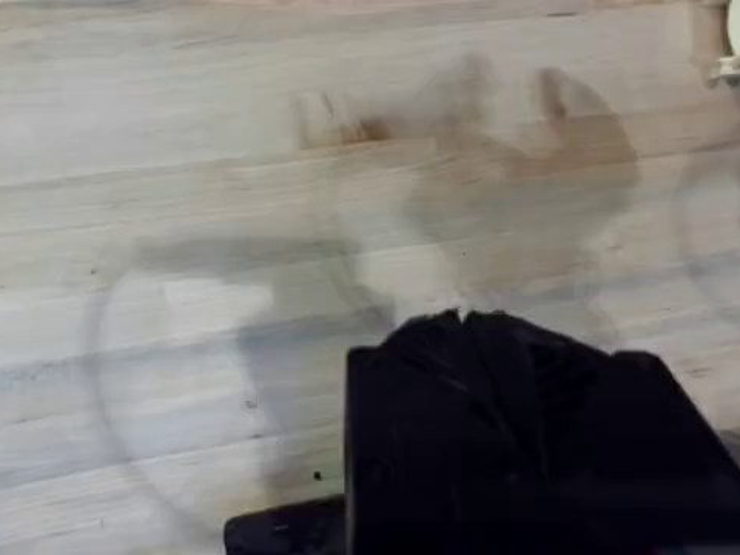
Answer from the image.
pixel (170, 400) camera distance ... 0.437 m
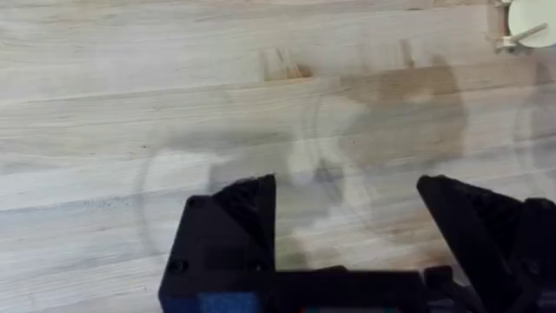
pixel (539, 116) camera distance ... 0.530 m
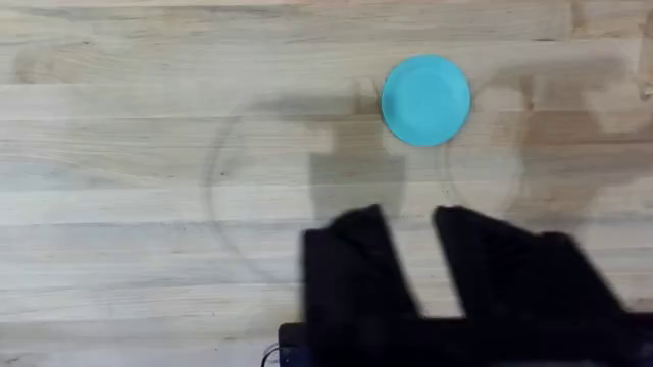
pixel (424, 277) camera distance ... 0.521 m
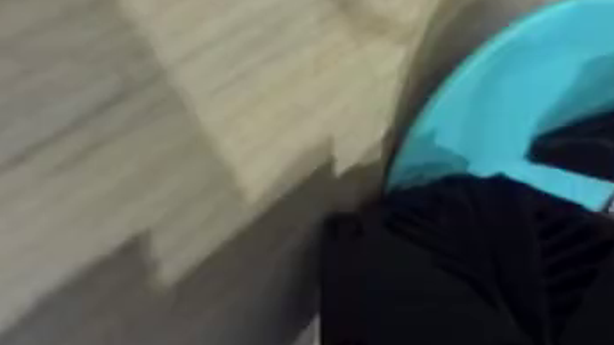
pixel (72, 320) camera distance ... 0.096 m
